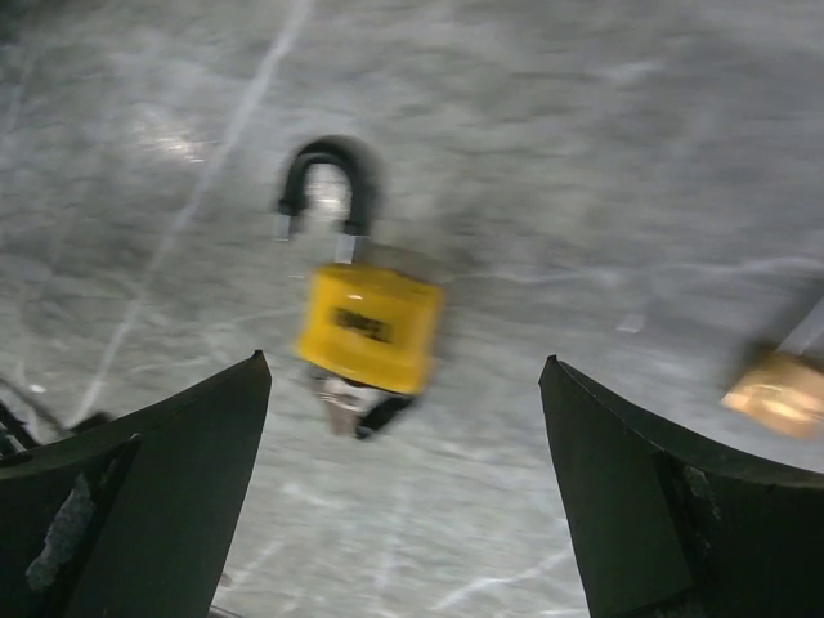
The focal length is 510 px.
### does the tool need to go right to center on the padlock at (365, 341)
no

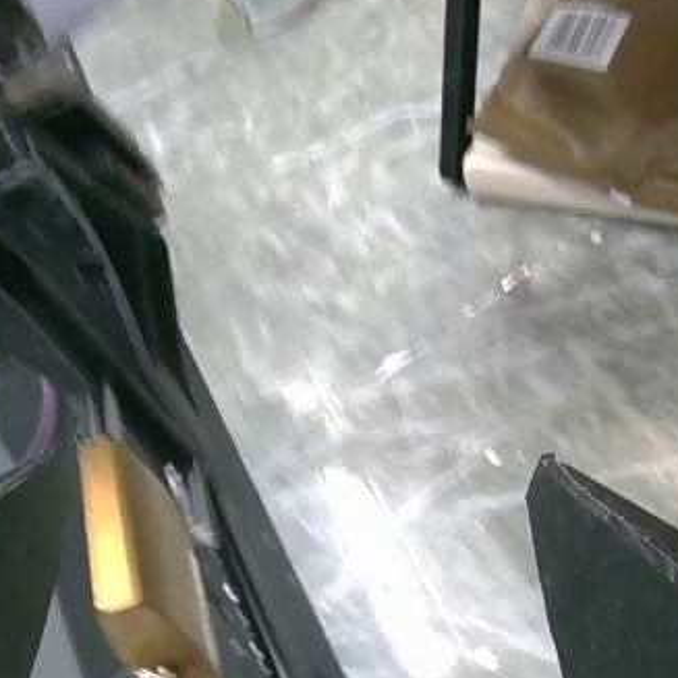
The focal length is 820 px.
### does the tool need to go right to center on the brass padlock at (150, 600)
no

